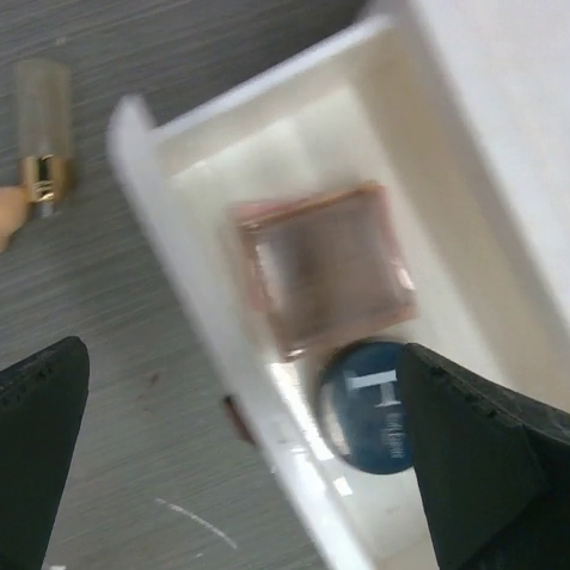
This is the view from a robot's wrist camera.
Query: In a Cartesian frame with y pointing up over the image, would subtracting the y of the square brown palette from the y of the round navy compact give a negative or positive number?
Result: Negative
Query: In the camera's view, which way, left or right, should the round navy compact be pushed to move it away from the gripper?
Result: Right
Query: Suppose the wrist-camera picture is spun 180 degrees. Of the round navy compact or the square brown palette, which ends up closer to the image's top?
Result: The round navy compact
